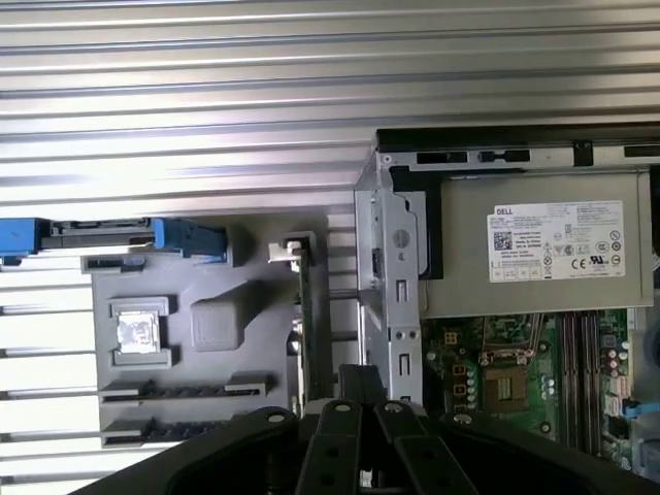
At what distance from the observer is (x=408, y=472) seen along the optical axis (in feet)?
0.26

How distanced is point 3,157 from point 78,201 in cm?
8.0

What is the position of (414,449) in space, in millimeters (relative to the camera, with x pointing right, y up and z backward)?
(18, -43, -88)

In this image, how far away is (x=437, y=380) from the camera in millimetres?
367

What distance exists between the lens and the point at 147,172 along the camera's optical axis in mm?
374

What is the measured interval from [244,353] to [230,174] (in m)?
0.16

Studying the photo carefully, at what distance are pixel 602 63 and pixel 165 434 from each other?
1.727 feet

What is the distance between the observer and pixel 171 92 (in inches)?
14.68

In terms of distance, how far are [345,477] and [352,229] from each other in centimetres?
30.7

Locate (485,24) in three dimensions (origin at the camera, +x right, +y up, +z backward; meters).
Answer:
(0.144, 0.213, -0.376)

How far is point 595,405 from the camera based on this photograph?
368mm

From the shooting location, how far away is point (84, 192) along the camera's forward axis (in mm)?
374

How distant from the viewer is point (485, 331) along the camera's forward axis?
36.7cm

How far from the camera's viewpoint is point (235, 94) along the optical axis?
1.226ft

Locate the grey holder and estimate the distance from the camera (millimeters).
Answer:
(211, 325), 233 millimeters
